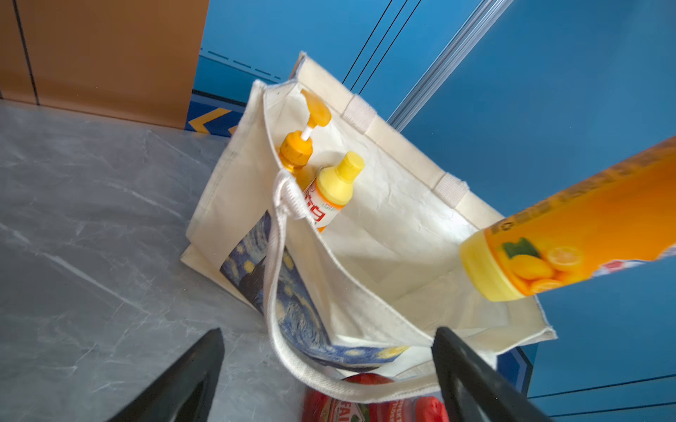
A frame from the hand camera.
Prompt: side-to-side offset of the orange dish soap bottle at pixel (x=327, y=194) from fingertips
Measure in cm. Just the number. Positive means right.
Response: -0.4

Prompt: Determine the lateral and vertical displacement of the end effector required to align it with the yellow-capped orange plastic bottle at pixel (x=599, y=229) in the tool frame. Measure in cm. Just the number. Positive means right and up.
Response: (+16.2, +1.2)

Prompt: The yellow cap at pixel (x=350, y=166): left or right of the hand?
Response: right

Prompt: Along the approach direction, how far must the gripper still advance to reach the orange dish soap bottle at pixel (x=327, y=194) in cm? Just the number.
Response: 22.0

